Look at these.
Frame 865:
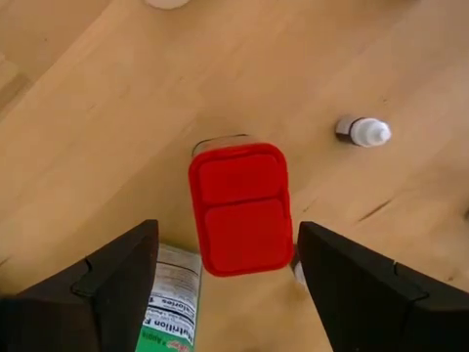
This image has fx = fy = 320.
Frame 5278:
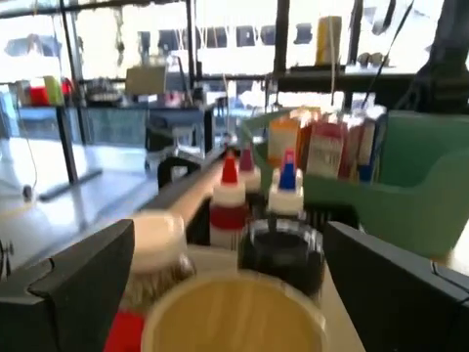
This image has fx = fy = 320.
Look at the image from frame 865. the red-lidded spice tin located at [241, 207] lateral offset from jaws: 1.1 cm right
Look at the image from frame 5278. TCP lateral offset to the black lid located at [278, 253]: 2.8 cm right
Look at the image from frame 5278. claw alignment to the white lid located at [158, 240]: 3.1 cm left, 3.1 cm down
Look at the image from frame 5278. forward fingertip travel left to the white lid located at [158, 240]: 4.8 cm
